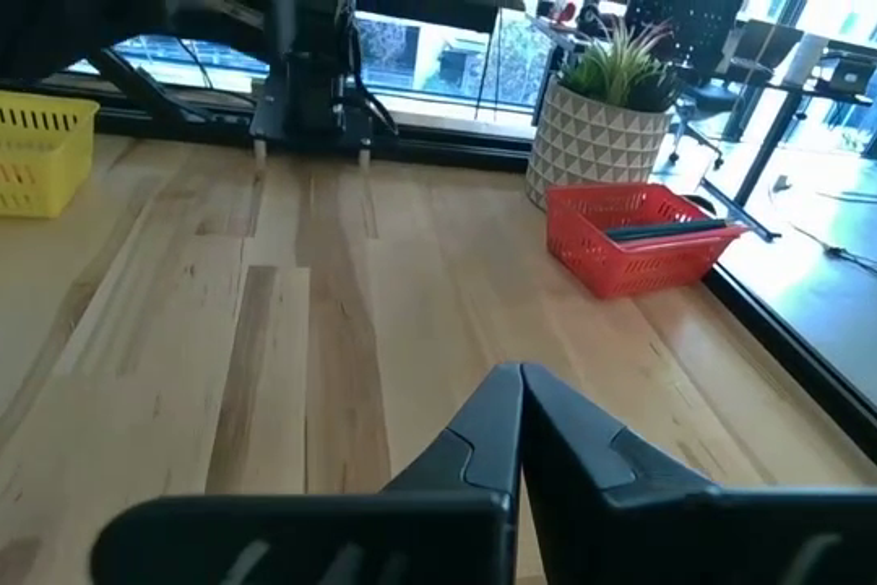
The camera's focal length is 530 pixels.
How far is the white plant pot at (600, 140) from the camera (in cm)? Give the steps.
Actual size ≈ 12.3 cm
Opposite edges: (534, 140), (650, 172)
Size in the image = √((650 − 534)² + (172 − 140)²) = 120 px
Depth = focal length × actual size / size in the image = 530 × 12.3 / 120 = 54.3 cm
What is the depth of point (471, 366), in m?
0.350
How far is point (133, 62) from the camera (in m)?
0.495
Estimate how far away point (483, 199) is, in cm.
56.4
